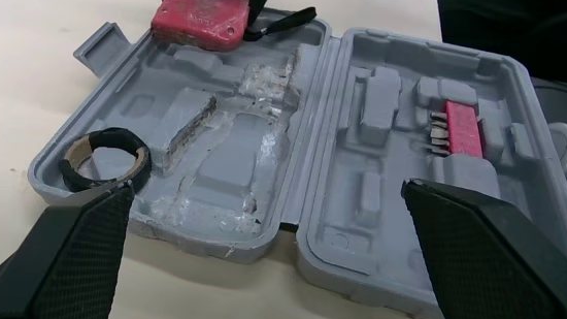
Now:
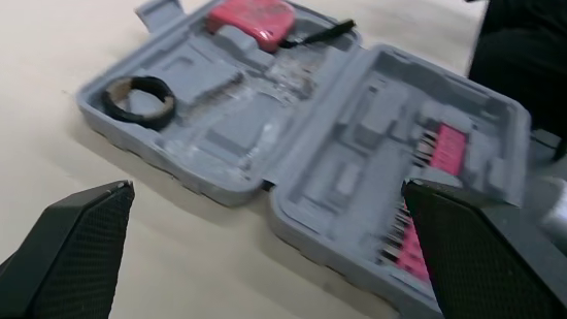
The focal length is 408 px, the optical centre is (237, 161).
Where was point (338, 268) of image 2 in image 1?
[398, 307]
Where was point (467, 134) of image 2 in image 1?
[475, 106]
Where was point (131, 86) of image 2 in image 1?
[91, 145]
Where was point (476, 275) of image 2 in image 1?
on the gripper
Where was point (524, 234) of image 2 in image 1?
on the gripper
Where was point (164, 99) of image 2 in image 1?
[135, 152]
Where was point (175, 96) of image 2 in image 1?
[147, 144]
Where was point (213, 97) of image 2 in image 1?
[190, 134]
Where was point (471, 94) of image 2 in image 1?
[460, 60]
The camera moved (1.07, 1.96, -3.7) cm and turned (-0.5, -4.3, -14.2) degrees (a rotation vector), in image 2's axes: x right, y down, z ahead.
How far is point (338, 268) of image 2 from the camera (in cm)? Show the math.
Match in image 1: (398, 307)
Lens distortion: small
With the camera's turn undone = (398, 307) rotated by (0.5, 4.3, 14.2) degrees = (392, 347)
Disparity in y = 347 − 268 = 79 px
Pixels from centre = 347 − 161 = 186 px
Depth = (focal length × move down − pixels from centre × move ahead) / disparity = (408 × 1.96 − 186 × (-3.7)) / 79 = (799.68 − (-688.2)) / 79 = 1487.88 / 79 = 18.8 cm
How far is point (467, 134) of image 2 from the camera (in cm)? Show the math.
Match in image 1: (475, 106)
Lens distortion: small
With the camera's turn undone = (475, 106) rotated by (0.5, 4.3, 14.2) degrees = (525, 167)
Disparity in x = 525 − 467 = 58 px
Pixels from centre = 525 − 237 = 288 px
Depth = (focal length × move right − pixels from centre × move ahead) / disparity = (408 × 1.07 − 288 × (-3.7)) / 58 = (436.56 − (-1065.6)) / 58 = 1502.16 / 58 = 25.9 cm
